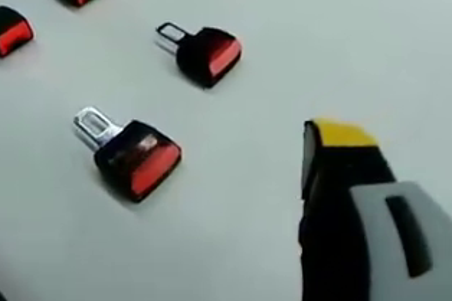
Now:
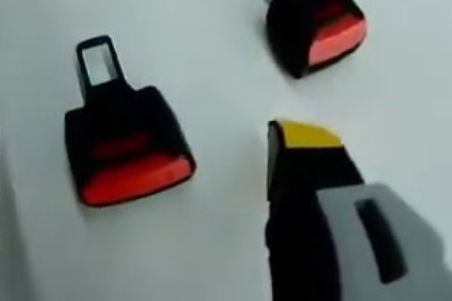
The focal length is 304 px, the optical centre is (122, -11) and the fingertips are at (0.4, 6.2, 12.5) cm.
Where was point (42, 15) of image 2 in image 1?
[31, 112]
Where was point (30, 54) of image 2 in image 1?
[38, 138]
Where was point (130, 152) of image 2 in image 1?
[144, 150]
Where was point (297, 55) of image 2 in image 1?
[204, 74]
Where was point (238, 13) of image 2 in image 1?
[157, 66]
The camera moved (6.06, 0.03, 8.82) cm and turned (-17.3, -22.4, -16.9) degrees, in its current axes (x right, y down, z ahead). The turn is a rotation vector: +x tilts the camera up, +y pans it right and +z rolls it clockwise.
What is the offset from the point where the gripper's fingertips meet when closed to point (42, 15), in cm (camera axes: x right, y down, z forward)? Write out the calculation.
Match in image 1: (31, 112)
Lens distortion: too large to triangulate
Estimated depth ≈ 20.0 cm
Right of the camera = (x − centre x) × depth / focal length = (42 − 122) × 20.0 / 304 = -5.3 cm
Down from the camera = (y − centre y) × depth / focal length = (15 − (-11)) × 20.0 / 304 = 1.7 cm
Offset = (right, down, depth) − fingertips = (-5.3, 1.7, 20.0) − (0.4, 6.2, 12.5) = (-5.7, -4.5, 7.5) cm
Between the fingers? no
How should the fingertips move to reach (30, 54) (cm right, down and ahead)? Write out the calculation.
Match in image 1: (38, 138)
Lens distortion: too large to triangulate
Estimated depth ≈ 17.9 cm
Right of the camera ≈ -5.6 cm
Down from the camera ≈ 4.0 cm
Offset = (right, down, depth) − fingertips = (-5.6, 4.0, 17.9) − (0.4, 6.2, 12.5) = (-6.0, -2.2, 5.4) cm
Between the fingers? no
